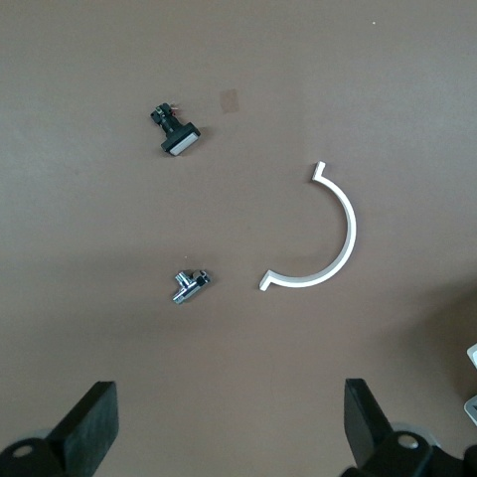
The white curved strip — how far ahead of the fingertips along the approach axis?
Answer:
Roughly 379 mm
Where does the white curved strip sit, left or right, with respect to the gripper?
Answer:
Right
